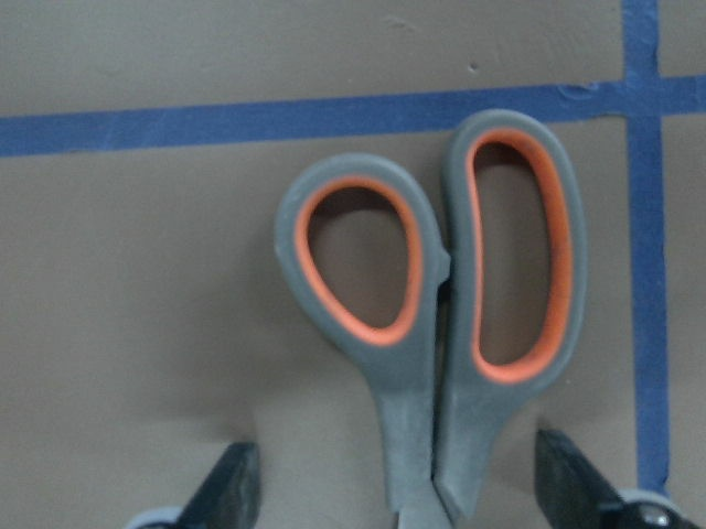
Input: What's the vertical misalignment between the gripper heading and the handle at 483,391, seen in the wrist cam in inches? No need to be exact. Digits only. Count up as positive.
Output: +1
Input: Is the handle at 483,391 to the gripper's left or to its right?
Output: right
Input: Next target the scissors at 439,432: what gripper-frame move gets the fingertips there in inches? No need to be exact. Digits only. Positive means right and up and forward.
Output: (+0, +1, -1)
